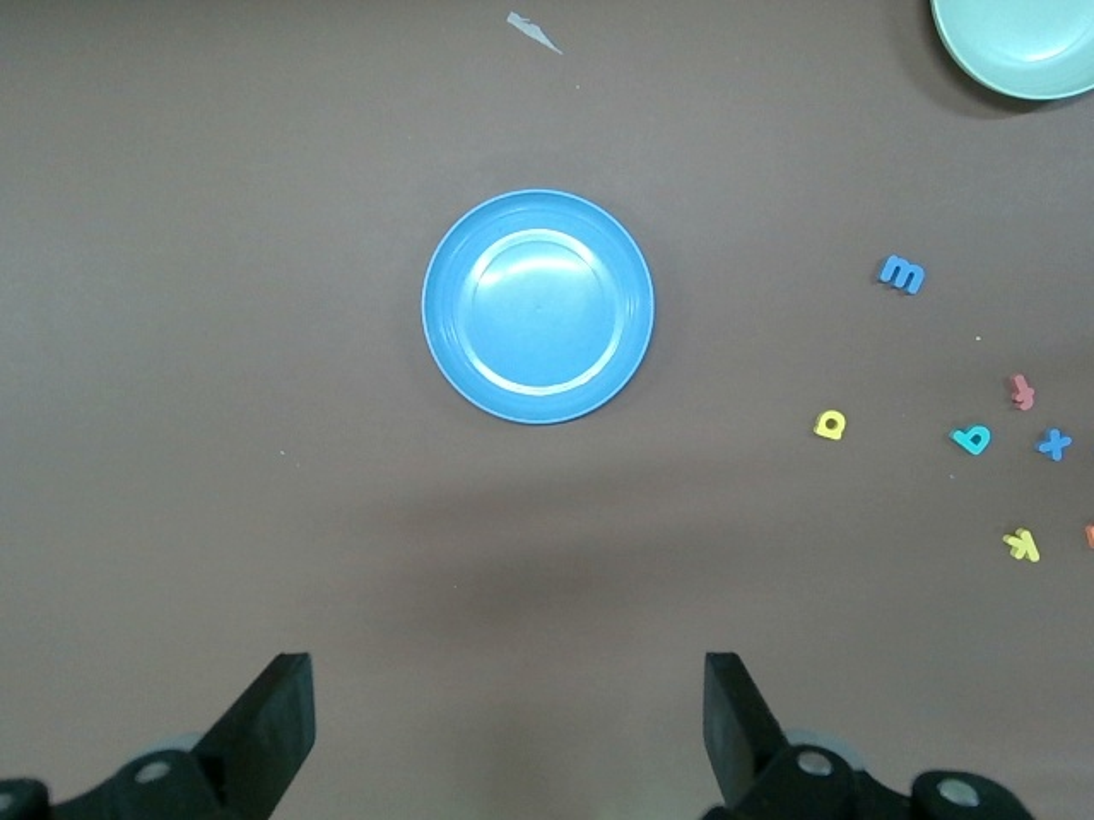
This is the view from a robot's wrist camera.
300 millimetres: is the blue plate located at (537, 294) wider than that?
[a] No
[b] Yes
[a] No
